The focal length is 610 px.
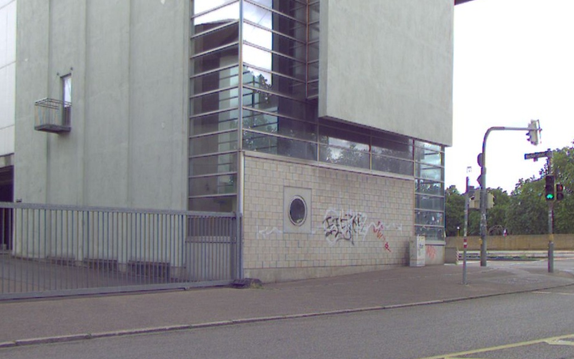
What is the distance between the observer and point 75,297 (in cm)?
1240

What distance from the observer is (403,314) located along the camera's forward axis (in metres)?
10.8

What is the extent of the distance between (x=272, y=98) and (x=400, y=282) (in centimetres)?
720

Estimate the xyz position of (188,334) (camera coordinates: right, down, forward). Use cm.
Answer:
(-144, 219, 887)

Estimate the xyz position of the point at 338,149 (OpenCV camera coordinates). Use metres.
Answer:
(1.75, -0.97, 21.33)

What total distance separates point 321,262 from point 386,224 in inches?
164

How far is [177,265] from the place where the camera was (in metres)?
18.7

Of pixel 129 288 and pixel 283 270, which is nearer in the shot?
pixel 129 288

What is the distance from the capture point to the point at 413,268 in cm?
2037

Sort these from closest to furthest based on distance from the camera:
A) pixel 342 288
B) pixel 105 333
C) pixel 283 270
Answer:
1. pixel 105 333
2. pixel 342 288
3. pixel 283 270

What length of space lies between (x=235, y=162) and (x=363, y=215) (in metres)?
6.50

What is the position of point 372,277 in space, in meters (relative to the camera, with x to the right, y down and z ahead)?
(2.45, 2.73, 17.80)

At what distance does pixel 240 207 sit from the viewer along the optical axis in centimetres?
1767

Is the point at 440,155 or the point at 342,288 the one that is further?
the point at 440,155

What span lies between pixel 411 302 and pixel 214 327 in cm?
526

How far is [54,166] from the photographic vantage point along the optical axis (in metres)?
24.5

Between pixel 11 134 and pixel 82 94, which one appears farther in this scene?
pixel 11 134

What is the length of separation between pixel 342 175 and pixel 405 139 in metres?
4.35

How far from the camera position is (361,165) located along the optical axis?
873 inches

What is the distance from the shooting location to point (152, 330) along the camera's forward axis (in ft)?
30.6

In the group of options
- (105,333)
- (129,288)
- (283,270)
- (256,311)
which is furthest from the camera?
(283,270)

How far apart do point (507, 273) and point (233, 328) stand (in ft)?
40.3

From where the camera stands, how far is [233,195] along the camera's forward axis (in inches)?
689
